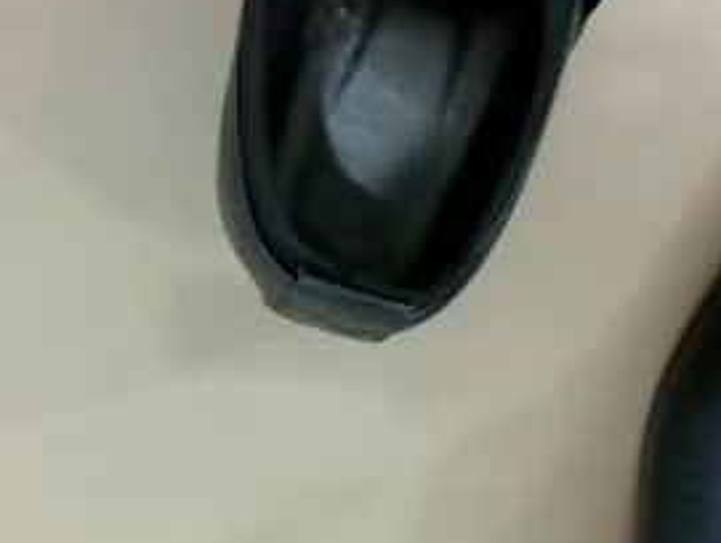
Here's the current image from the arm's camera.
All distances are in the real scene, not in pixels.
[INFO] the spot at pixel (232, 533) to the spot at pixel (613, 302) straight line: 6 in.
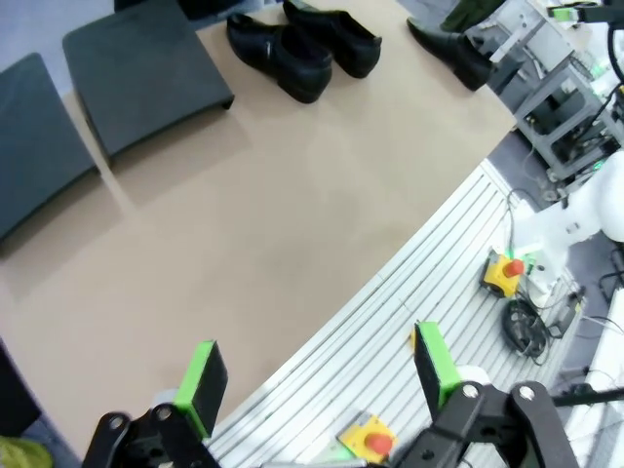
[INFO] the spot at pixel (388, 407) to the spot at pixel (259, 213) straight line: 17 in.
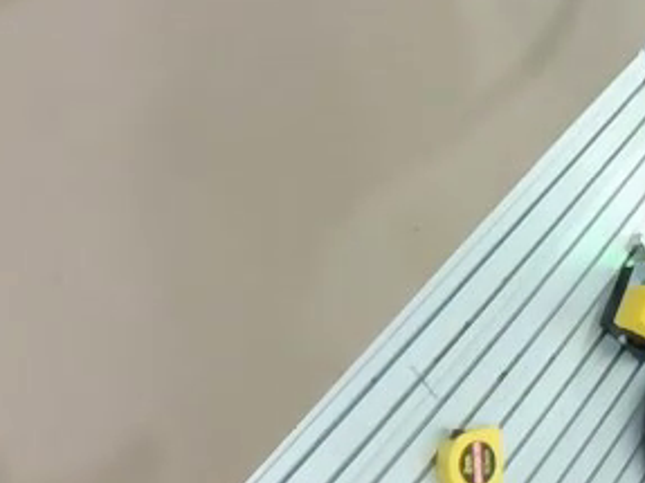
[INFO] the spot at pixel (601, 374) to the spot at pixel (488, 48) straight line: 15 in.
